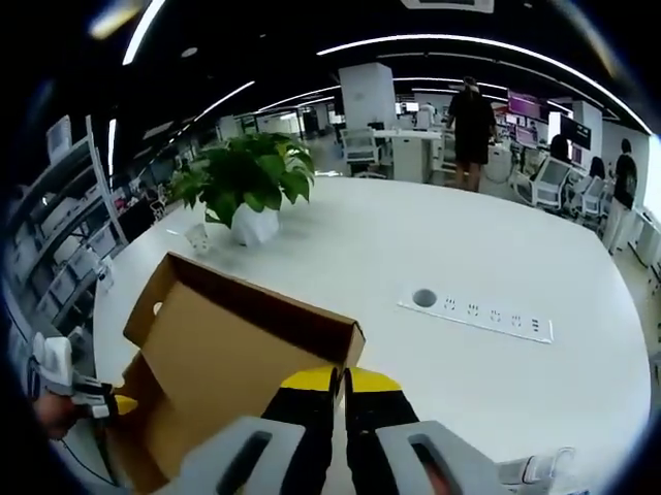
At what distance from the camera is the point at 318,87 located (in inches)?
164.50

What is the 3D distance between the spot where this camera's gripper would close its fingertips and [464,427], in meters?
0.206

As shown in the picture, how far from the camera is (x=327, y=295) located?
0.397m

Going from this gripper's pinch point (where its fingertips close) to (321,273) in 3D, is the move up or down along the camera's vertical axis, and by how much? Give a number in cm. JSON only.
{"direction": "up", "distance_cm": 3.7}

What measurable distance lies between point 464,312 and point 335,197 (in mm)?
615

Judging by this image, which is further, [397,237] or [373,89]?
[373,89]

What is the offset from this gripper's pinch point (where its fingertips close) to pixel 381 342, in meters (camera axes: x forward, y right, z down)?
(0.177, 0.049, 0.059)

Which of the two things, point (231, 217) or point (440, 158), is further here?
point (440, 158)

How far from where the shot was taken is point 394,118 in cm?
415.8

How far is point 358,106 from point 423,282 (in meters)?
5.286

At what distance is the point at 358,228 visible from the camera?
0.573m

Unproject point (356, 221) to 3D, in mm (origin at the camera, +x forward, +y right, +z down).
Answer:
(606, 46, -123)

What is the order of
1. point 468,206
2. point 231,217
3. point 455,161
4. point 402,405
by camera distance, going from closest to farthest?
point 402,405 → point 231,217 → point 468,206 → point 455,161

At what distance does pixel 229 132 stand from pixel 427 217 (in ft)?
20.524

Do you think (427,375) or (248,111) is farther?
(248,111)

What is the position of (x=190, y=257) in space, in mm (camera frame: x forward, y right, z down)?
(597, -492, -26)

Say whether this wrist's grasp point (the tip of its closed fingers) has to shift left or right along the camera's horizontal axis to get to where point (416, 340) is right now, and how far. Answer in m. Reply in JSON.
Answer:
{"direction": "right", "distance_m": 0.101}

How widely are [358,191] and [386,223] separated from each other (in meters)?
0.287

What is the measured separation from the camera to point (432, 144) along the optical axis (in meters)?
2.631

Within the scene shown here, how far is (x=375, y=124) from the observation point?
4.169m

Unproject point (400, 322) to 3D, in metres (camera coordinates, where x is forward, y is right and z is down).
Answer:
(0.328, 0.094, 0.090)

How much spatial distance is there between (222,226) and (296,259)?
446mm

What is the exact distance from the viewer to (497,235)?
473 mm

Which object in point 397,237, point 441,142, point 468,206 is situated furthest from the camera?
point 441,142

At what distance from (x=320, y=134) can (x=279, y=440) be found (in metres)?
6.071

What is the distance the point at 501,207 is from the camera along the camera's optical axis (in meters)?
0.597

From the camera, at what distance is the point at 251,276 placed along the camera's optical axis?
1.541 ft
